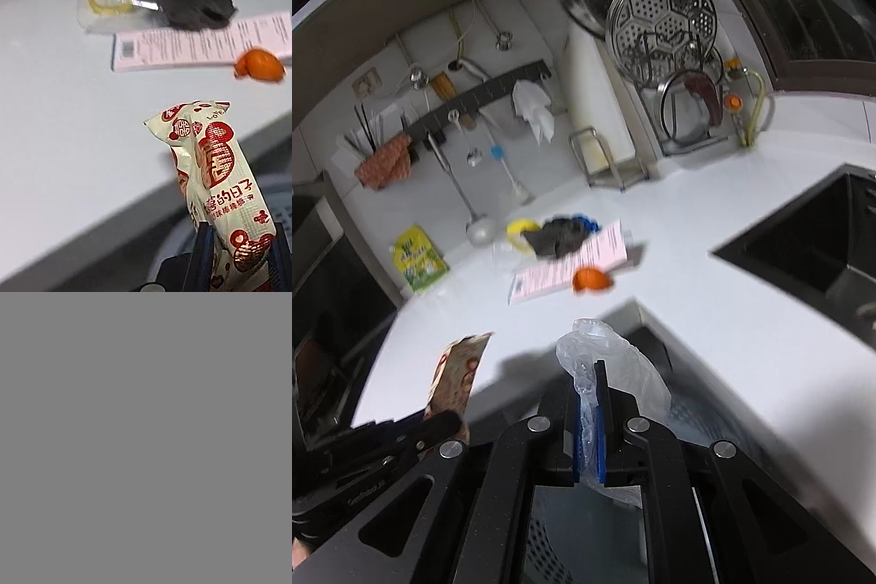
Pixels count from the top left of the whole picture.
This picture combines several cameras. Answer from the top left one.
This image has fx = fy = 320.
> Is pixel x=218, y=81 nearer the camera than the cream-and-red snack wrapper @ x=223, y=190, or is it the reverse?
the cream-and-red snack wrapper @ x=223, y=190
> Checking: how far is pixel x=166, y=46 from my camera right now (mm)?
300 mm
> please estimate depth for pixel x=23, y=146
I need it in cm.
23 cm
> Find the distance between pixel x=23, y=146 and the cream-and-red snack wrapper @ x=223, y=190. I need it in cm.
16 cm
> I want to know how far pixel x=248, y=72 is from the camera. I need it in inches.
11 in
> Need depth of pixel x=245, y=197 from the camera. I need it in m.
0.11 m
